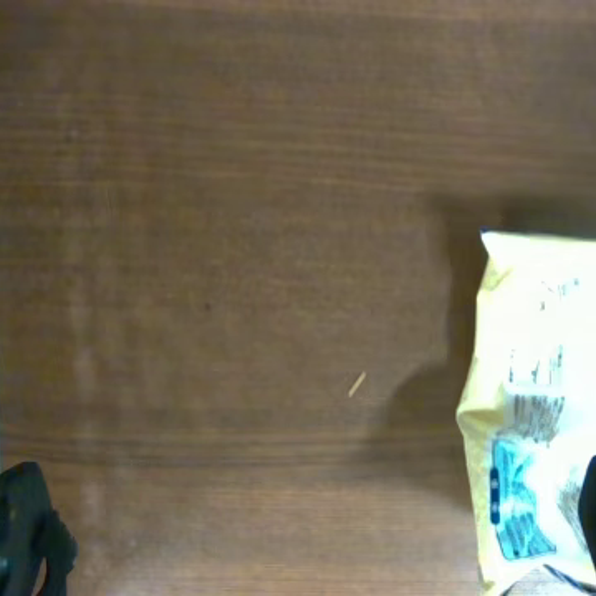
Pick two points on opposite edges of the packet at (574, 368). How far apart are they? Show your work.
Physical size ≈ 17.0 cm
Edge pixels: (547, 565), (593, 240)
Apparent size = √((593 − 547)² + (565 − 240)²) = 328 px
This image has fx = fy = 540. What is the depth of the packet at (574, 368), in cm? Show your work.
Distance from the camera = focal length × physical size / apparent size = 540 × 17.0 / 328 = 28.0 cm
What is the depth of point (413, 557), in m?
0.318
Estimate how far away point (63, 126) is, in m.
0.315
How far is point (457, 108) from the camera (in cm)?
32.2
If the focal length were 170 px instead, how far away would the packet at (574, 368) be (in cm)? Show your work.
Distance from the camera = focal length × physical size / apparent size = 170 × 17.0 / 328 = 8.8 cm
